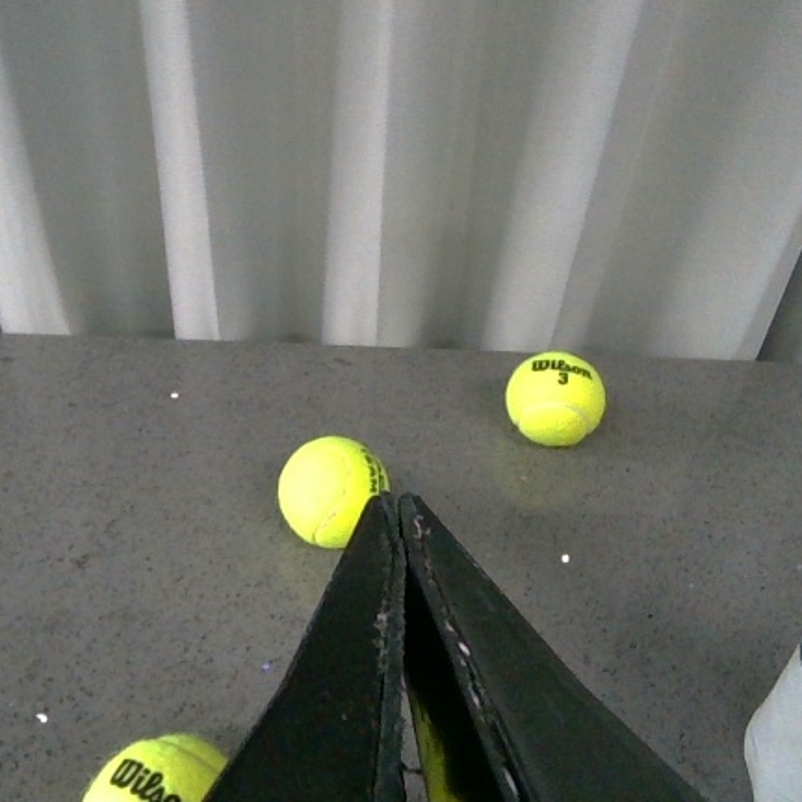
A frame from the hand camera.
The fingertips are 27.7 cm off the table.
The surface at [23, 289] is 4.2 cm above the table.
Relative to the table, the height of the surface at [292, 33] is 25.2 cm.
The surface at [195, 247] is 9.0 cm above the table.
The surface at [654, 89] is 22.8 cm above the table.
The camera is 35.2 cm above the table.
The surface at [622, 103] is 22.0 cm above the table.
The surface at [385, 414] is 0.0 cm above the table.
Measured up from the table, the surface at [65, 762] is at 0.0 cm.
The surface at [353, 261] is 8.2 cm above the table.
